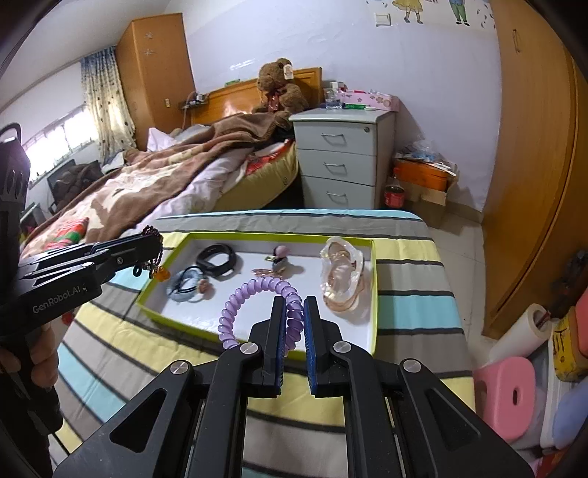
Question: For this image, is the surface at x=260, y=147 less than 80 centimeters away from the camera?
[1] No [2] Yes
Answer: [1] No

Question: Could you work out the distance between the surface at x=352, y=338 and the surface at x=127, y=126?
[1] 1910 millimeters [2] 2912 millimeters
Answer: [2] 2912 millimeters

